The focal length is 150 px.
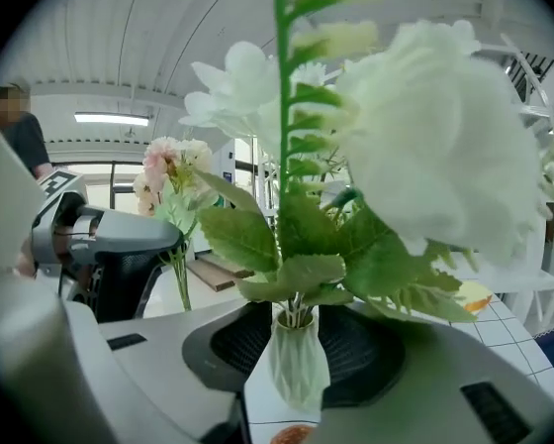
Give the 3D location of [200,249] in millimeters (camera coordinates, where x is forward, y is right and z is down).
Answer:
(3366, -1833, 642)

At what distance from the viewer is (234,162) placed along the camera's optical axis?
166.08 inches

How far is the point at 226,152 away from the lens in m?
3.961

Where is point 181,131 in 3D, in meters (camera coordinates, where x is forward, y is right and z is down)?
(2.601, -2.029, -1.875)

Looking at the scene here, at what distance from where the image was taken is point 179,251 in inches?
5.31

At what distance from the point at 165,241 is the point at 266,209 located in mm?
1091

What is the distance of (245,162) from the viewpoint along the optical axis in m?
4.400

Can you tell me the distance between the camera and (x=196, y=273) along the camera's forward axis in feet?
8.623

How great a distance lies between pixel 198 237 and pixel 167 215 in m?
3.621

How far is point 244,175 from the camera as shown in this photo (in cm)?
447.7

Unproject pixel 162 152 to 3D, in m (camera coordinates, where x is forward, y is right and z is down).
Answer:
(0.158, -0.148, -0.088)

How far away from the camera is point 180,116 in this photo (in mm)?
2137

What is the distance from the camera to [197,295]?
7.045 feet

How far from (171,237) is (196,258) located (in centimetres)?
376.6

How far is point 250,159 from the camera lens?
14.641 ft
